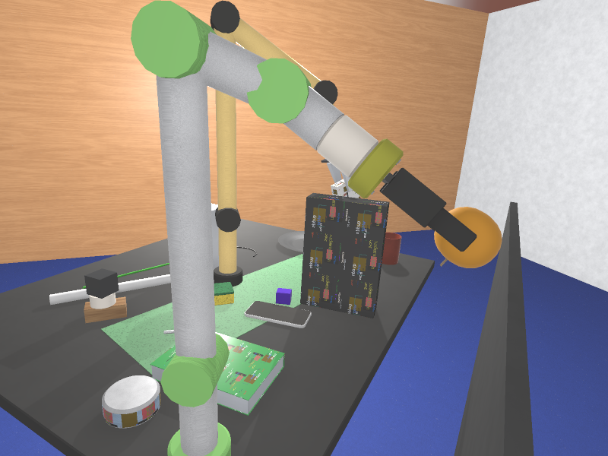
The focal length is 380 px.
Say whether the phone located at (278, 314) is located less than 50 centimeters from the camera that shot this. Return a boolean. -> False
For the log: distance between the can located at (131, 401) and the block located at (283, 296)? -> Approximately 44.6 centimeters
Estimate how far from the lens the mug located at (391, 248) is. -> Approximately 125.3 centimeters
